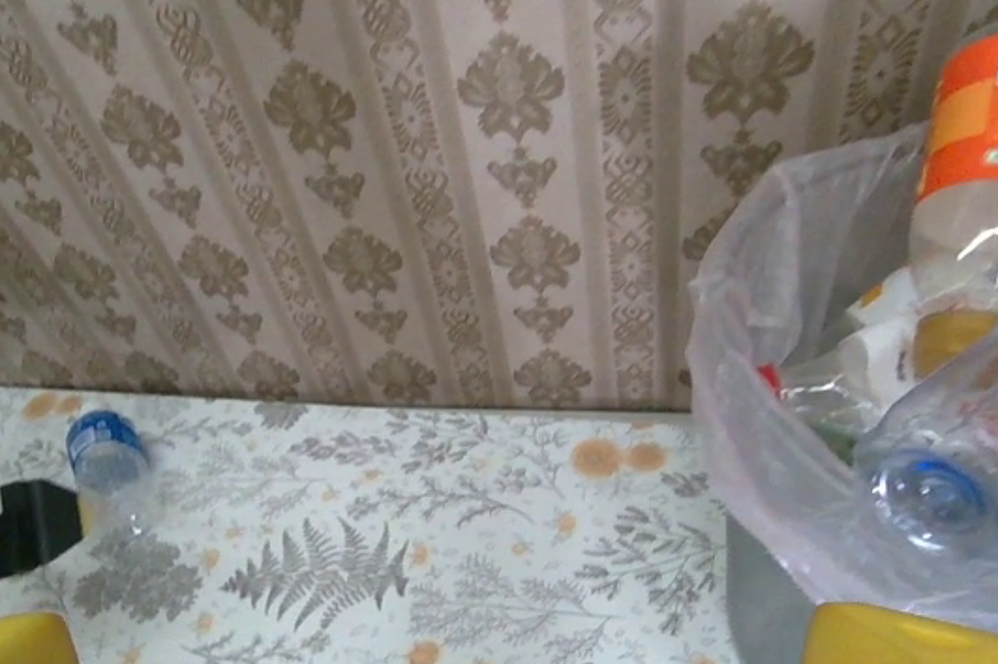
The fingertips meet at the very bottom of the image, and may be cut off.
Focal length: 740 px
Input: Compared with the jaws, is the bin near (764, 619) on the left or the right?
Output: right
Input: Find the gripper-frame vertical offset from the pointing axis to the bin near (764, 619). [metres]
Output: down: 0.220 metres
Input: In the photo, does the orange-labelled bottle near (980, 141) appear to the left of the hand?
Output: no
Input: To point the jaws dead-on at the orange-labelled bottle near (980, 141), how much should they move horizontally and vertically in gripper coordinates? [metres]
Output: right: 0.228 metres, then up: 0.029 metres
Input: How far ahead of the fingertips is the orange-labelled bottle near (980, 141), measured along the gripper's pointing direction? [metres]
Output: around 0.239 metres
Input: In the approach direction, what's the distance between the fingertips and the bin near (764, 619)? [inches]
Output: around 9.0 inches
